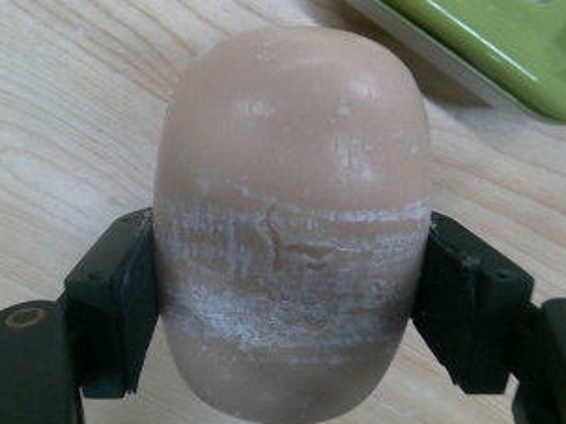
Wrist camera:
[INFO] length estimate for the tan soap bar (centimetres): 7.6
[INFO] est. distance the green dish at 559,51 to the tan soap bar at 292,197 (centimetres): 10.6
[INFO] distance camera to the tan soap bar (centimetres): 6.8
